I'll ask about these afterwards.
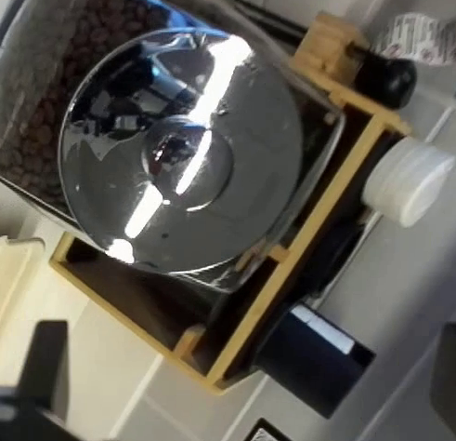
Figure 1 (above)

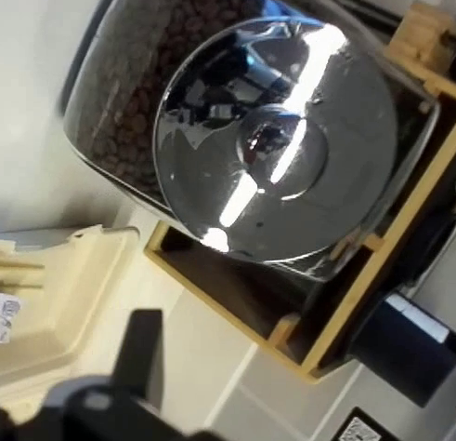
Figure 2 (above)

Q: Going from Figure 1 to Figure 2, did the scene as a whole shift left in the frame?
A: No.
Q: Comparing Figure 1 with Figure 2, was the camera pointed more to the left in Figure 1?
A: No.
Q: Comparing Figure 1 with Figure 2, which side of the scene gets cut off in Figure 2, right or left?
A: Right.
